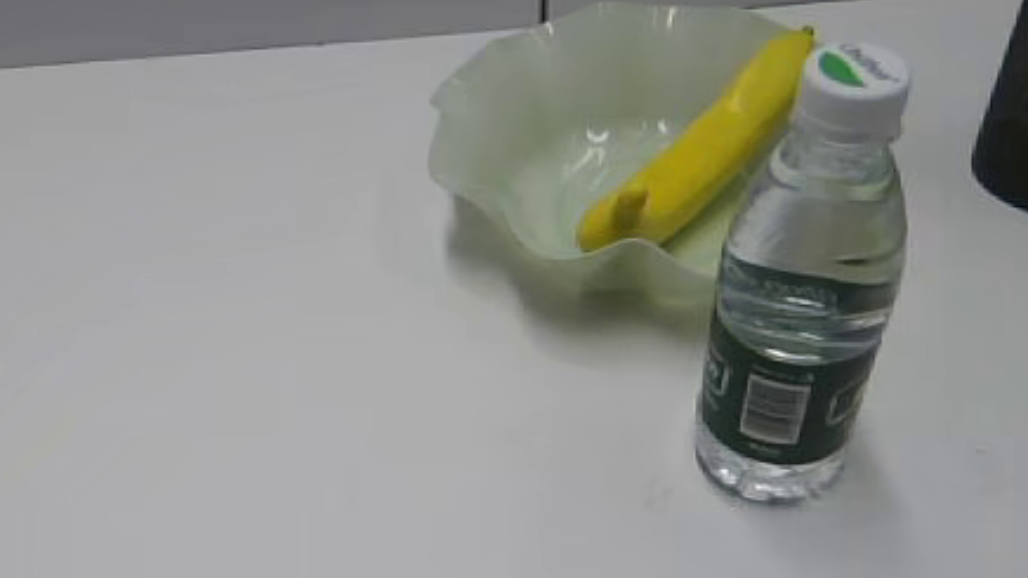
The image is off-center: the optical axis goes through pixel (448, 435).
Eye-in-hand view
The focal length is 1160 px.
Express the location of the bottle relative to the camera as a 3D vector in millimetres, with the axes being x right, y down, z forward.
114, -52, 365
